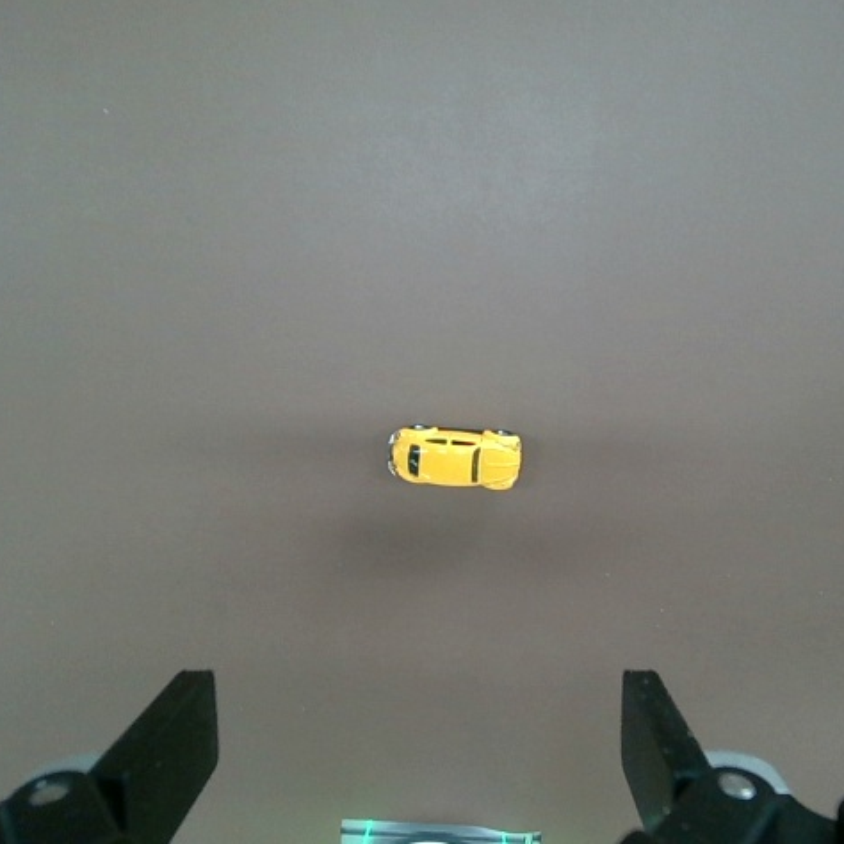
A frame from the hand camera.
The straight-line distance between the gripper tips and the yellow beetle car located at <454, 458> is 39.2 cm.
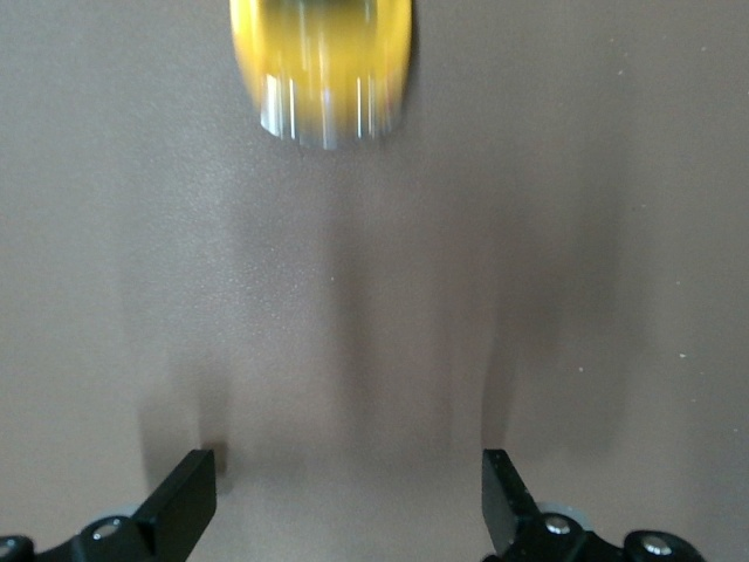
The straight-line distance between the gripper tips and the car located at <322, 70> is 12.9 cm.
